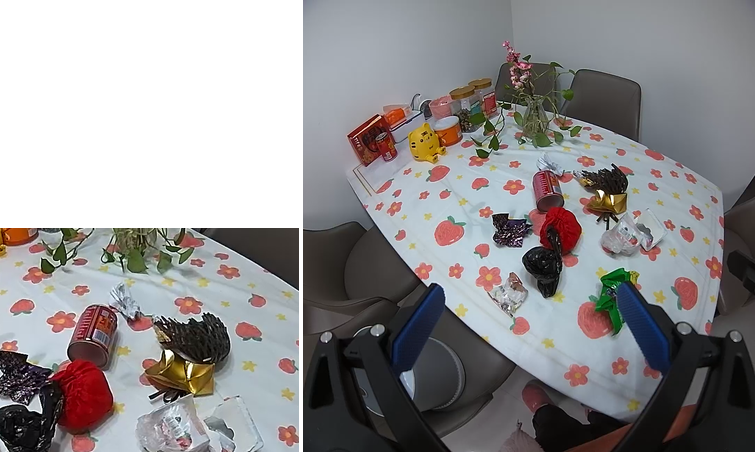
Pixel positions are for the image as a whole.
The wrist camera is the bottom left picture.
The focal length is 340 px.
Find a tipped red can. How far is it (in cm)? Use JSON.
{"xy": [93, 336], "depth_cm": 49.1}
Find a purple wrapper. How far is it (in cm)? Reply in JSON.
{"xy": [18, 378], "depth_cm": 47.3}
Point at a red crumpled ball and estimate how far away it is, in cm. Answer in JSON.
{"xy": [83, 401], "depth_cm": 42.3}
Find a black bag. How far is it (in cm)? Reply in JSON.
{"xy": [26, 433], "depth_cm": 36.9}
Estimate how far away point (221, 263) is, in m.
0.762
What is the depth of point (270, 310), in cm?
65.6
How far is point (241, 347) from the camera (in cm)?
58.1
